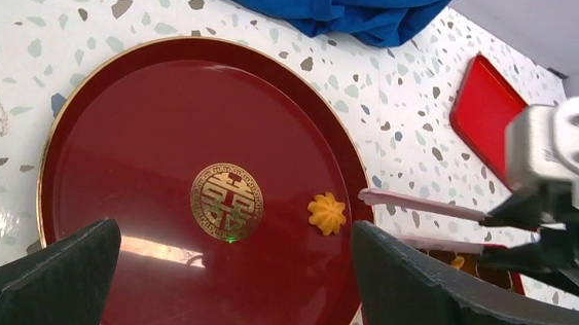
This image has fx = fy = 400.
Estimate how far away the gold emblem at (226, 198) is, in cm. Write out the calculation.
True span ≈ 6.9 cm
Opposite edges: (226, 164), (226, 240)
Span in the image = 240 - 164 = 76 px
Depth = focal length * true span / span in the image = 400 * 6.9 / 76 = 36.3 cm
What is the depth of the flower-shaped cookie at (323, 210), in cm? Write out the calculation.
True span ≈ 3.7 cm
Opposite edges: (312, 201), (340, 225)
Span in the image = sqrt((340 - 312)^2 + (225 - 201)^2) = 37 px
Depth = focal length * true span / span in the image = 400 * 3.7 / 37 = 40.0 cm
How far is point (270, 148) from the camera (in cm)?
39.6
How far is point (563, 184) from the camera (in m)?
0.184
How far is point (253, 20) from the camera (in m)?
0.444
